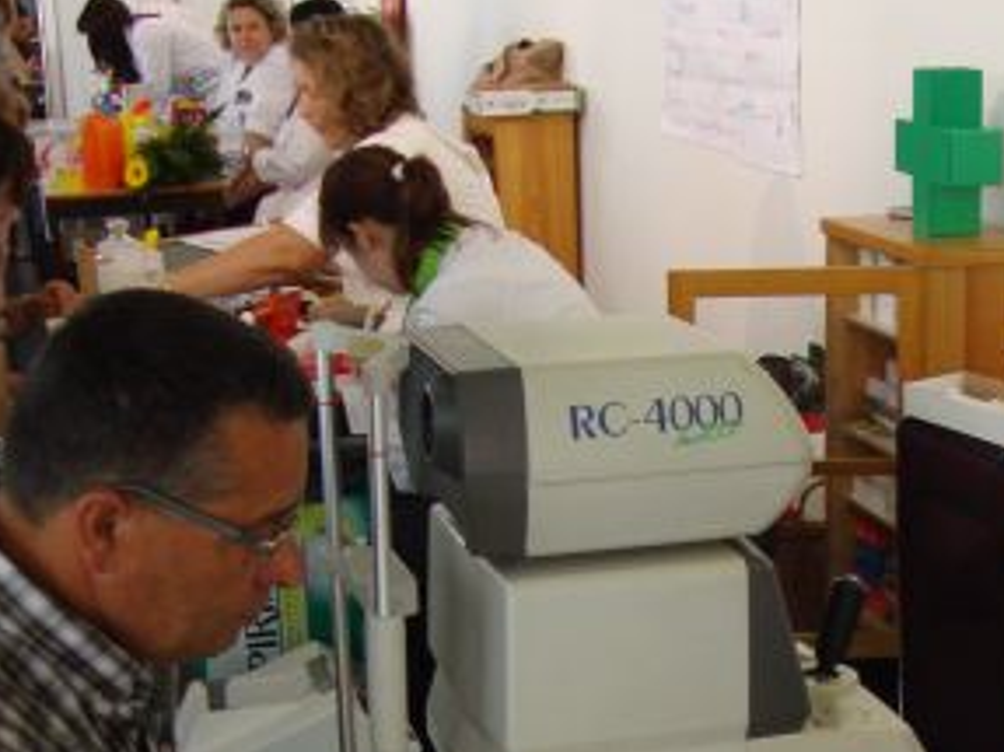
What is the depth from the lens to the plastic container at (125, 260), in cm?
399.4
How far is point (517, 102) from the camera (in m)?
5.699
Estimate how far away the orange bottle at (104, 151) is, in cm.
543.8
